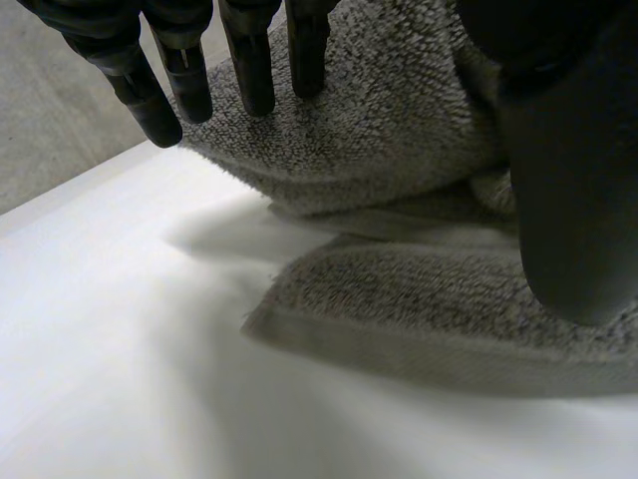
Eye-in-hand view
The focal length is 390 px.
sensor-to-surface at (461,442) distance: 12.6 cm
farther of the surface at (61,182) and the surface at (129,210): the surface at (61,182)
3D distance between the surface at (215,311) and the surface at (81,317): 10.6 cm
